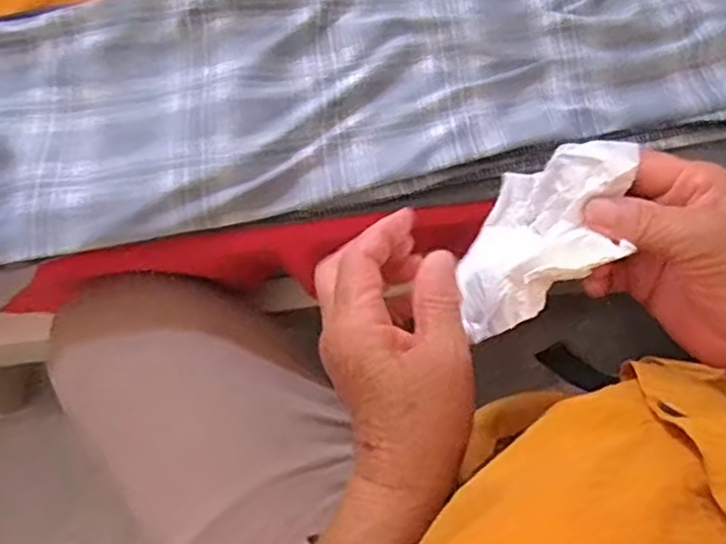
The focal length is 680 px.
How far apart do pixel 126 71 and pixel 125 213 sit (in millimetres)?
102

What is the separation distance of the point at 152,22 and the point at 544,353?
0.373m

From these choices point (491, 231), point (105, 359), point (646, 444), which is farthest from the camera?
point (105, 359)

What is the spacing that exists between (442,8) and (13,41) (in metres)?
0.290

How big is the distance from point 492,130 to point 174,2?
0.759 ft

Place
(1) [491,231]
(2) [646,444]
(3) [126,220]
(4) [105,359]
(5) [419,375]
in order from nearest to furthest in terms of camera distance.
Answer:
1. (2) [646,444]
2. (5) [419,375]
3. (1) [491,231]
4. (3) [126,220]
5. (4) [105,359]

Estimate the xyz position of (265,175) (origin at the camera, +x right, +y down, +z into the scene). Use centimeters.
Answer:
(-6.1, -6.5, 45.8)

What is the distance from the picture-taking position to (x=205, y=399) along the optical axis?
489mm

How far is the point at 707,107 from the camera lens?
1.419ft

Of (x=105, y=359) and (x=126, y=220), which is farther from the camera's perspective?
(x=105, y=359)

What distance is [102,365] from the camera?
1.628ft

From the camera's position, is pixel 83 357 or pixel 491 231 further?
pixel 83 357

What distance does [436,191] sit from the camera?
18.17 inches

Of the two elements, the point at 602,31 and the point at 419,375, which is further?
the point at 602,31

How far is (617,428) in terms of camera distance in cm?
27.3

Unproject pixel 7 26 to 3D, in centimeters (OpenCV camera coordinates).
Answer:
(-23.3, -16.7, 48.5)

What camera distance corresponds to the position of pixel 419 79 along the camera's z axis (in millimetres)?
476

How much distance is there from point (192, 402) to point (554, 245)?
0.277 m

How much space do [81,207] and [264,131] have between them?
0.117 m

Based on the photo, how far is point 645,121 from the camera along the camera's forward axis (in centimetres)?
44.1

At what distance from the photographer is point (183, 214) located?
1.483 ft

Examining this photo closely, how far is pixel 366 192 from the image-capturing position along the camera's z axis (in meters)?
0.457

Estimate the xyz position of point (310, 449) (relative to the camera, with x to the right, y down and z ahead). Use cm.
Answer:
(-3.0, 11.2, 47.5)
